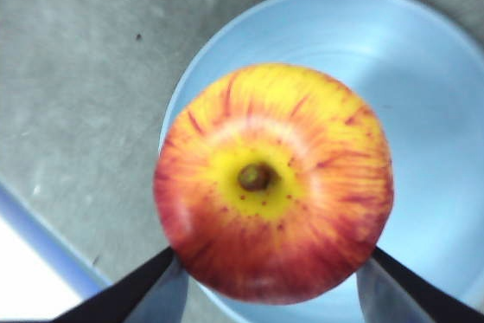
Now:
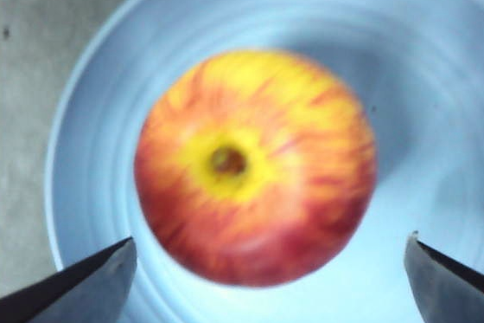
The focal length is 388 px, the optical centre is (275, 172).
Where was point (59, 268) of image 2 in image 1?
hidden
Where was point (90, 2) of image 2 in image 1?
[199, 21]
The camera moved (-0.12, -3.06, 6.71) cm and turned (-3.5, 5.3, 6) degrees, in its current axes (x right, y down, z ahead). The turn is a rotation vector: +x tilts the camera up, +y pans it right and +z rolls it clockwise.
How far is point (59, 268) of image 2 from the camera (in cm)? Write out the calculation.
Match in image 1: hidden, so can't triangulate
Estimated depth ≈ 15.6 cm
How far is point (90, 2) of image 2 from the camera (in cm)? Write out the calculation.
Match in image 1: (199, 21)
Lens distortion: small
With the camera's turn undone = (199, 21) rotated by (3.5, -5.3, -6) degrees = (141, 0)
Parallax in x = 141 - 90 = 51 px
Pixels from centre = 141 - 275 = -134 px
Depth = (focal length · move right - pixels from centre · move ahead) / parallax = (388 · (-0.12) - (-134) · 6.71) / 51 = (-46.56 - (-899.14)) / 51 = 852.58 / 51 = 16.7 cm
